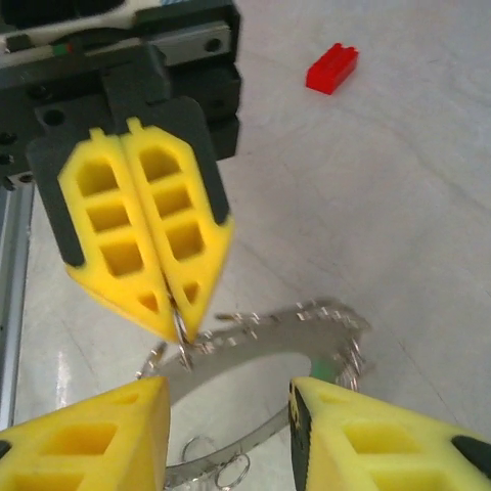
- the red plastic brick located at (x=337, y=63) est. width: 0.034 meters.
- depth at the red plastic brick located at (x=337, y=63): 0.428 meters.
